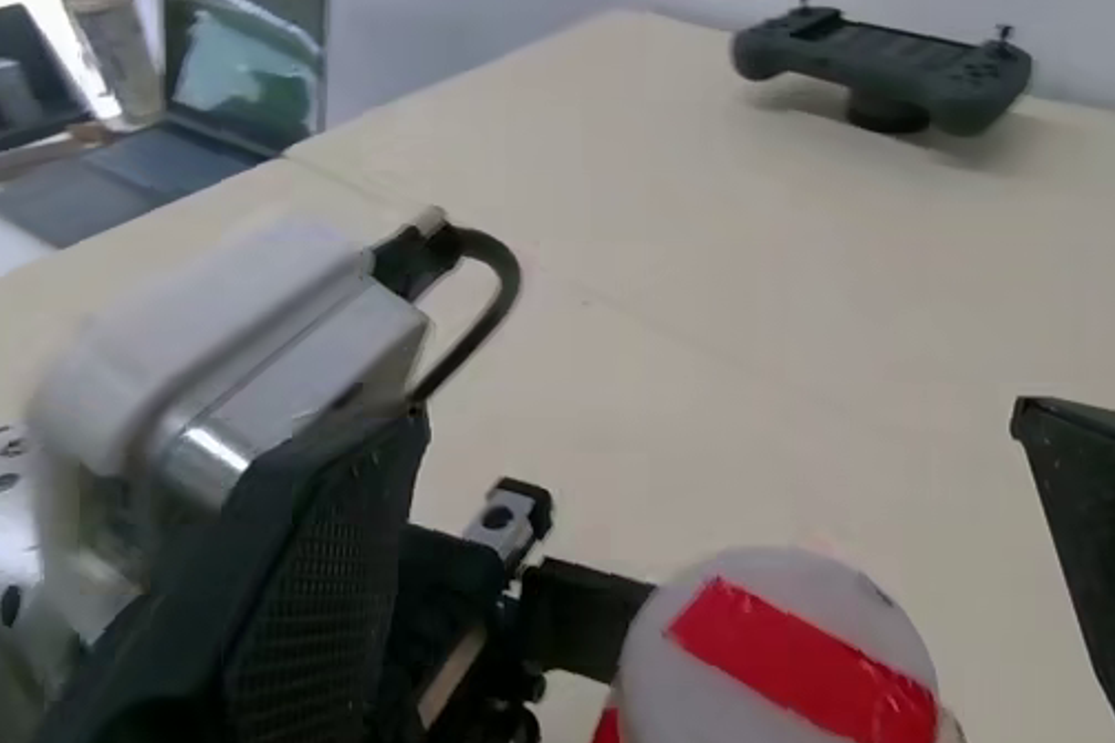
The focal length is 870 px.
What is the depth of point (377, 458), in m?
0.088
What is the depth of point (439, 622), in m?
0.137
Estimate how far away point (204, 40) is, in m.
0.999
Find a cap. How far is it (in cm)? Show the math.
Position in the image: (790, 691)
Endpoints: (620, 713), (936, 713)
Span in pixels = 936 - 620 = 316 px
True span ~ 3.8 cm
Distance = focal length * true span / span in pixels = 870 * 3.8 / 316 = 10.5 cm
